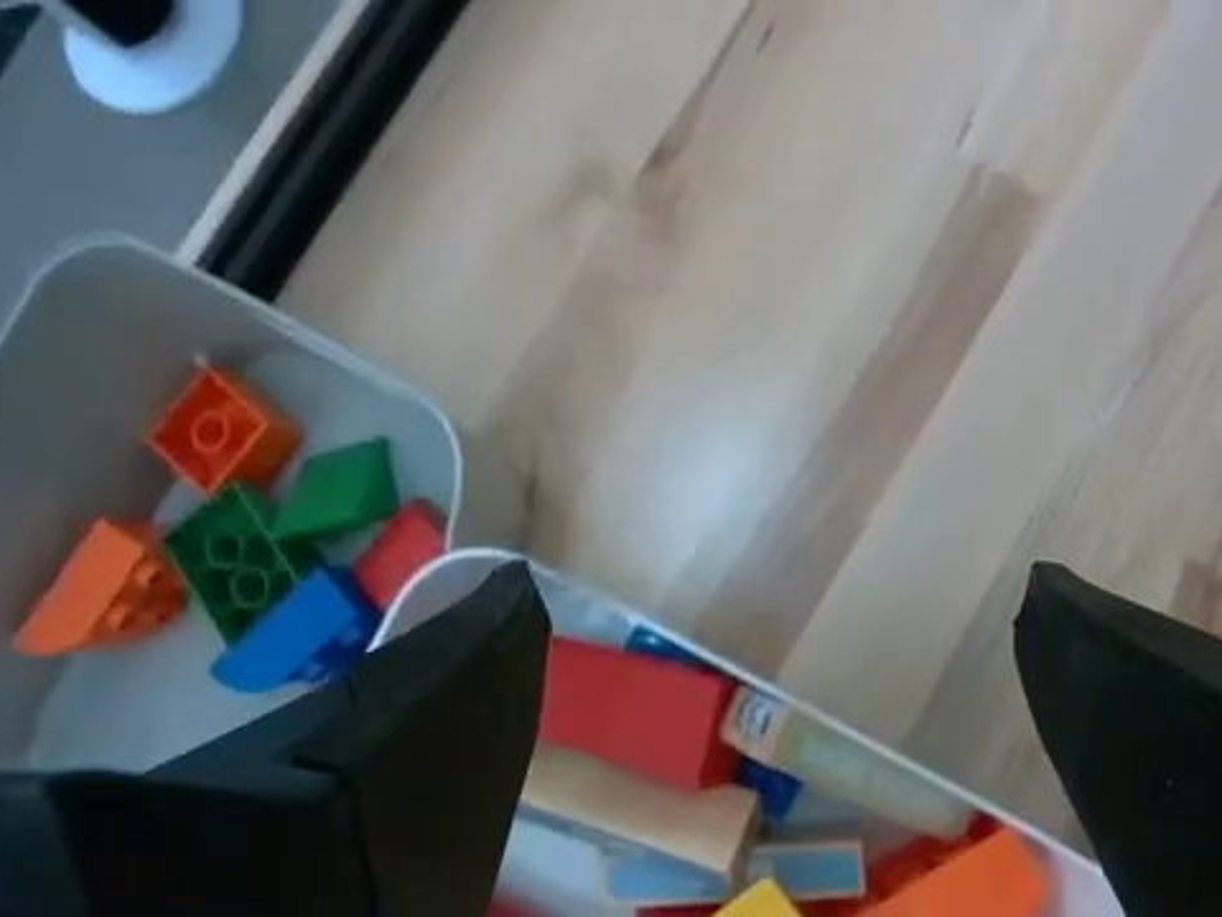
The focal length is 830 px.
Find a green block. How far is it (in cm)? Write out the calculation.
Position in the image: (240, 569)
Endpoints: (193, 594), (269, 526)
Size in the image = √((269 - 193)² + (594 - 526)²) = 102 px
Actual size ≈ 3.3 cm
Distance from the camera = focal length × actual size / size in the image = 830 × 3.3 / 102 = 26.9 cm
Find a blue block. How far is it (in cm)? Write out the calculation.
Position in the image: (306, 638)
Endpoints: (252, 692), (361, 589)
Size in the image = √((361 - 252)² + (692 - 589)²) = 150 px
Actual size ≈ 4.5 cm
Distance from the camera = focal length × actual size / size in the image = 830 × 4.5 / 150 = 24.9 cm
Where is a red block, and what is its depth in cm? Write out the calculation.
Position in the image: (635, 709)
Endpoints: (630, 768), (654, 659)
Size in the image = √((654 - 630)² + (768 - 659)²) = 112 px
Actual size ≈ 3.0 cm
Distance from the camera = focal length × actual size / size in the image = 830 × 3.0 / 112 = 22.2 cm
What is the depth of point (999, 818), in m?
0.214
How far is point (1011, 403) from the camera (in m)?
0.271
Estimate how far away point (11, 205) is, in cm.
131.2
